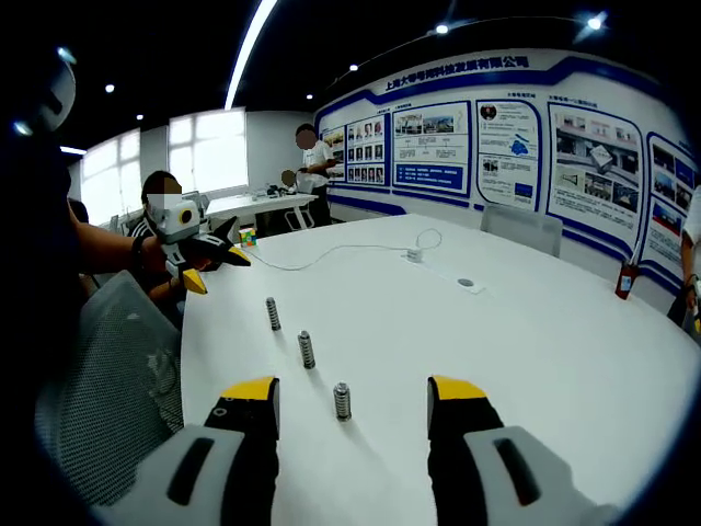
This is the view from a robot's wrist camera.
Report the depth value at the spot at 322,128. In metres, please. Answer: 4.030
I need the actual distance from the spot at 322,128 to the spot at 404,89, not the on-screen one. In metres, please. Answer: 2.312
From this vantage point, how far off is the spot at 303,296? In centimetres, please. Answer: 46.2
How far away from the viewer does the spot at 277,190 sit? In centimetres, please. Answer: 246.6
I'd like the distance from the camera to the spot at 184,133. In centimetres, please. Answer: 281.2
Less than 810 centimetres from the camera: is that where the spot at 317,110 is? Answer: Yes.
